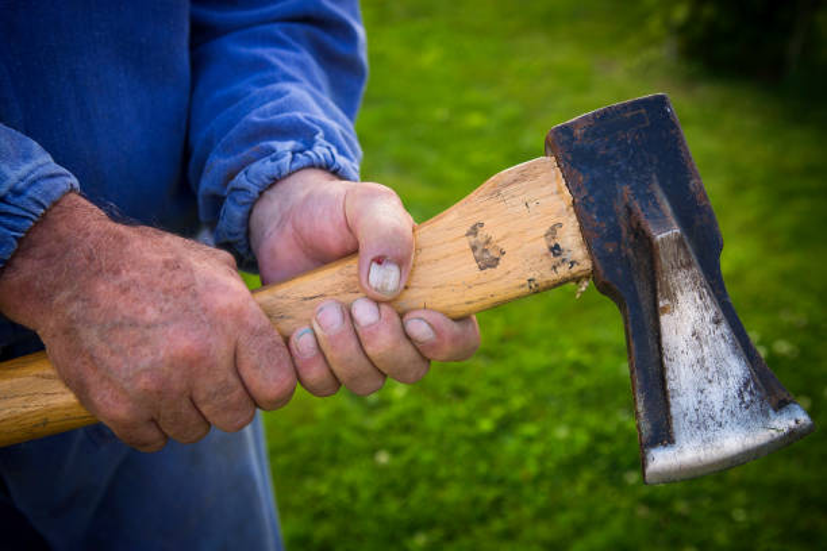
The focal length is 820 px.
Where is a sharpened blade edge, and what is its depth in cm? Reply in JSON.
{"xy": [726, 449], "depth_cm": 42.1}
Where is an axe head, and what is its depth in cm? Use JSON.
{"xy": [670, 295], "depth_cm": 43.6}
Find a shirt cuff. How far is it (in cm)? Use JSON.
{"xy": [262, 181], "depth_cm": 48.3}
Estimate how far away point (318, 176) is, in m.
0.491
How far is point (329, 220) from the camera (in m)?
0.482
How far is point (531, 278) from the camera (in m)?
0.448
